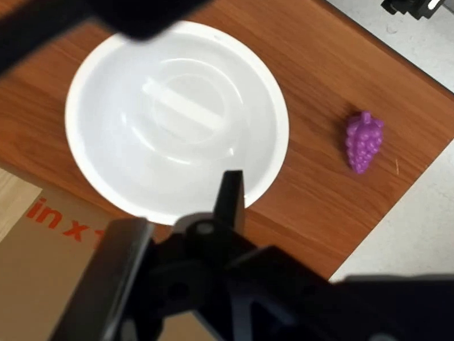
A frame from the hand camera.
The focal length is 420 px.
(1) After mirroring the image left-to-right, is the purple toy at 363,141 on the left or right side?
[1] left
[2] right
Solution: 1
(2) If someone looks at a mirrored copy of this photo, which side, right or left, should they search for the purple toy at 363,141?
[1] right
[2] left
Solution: 2
